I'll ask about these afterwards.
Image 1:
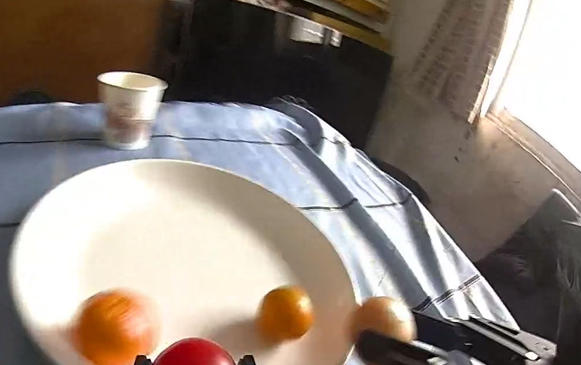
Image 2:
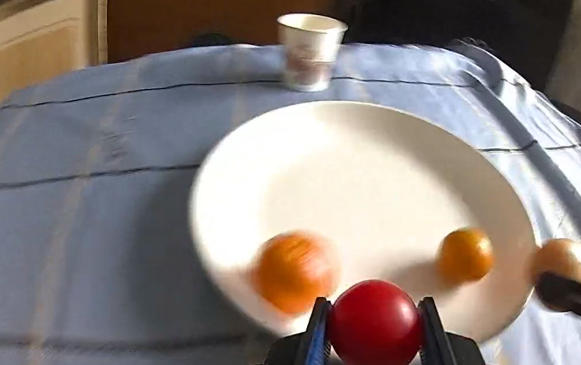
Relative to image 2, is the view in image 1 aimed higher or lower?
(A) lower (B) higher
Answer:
(B)
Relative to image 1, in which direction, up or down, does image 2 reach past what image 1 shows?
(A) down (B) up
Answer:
(A)
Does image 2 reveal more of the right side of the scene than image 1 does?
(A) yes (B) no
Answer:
(B)
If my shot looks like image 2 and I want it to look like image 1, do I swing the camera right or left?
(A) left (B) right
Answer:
(B)
